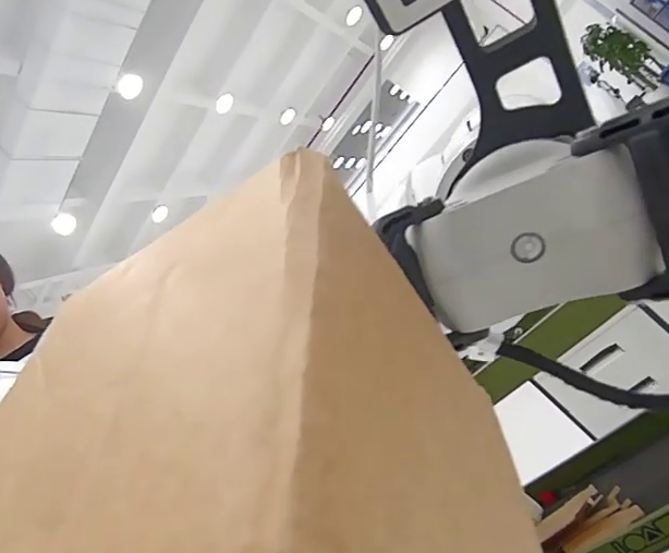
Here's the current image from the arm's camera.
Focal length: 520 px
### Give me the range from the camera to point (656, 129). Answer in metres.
0.14 m.

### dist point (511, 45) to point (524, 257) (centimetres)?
10 cm.

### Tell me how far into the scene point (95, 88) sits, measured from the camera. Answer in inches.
160 in.

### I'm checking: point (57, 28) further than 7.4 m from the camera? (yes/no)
No.

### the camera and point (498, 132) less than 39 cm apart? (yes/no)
Yes.

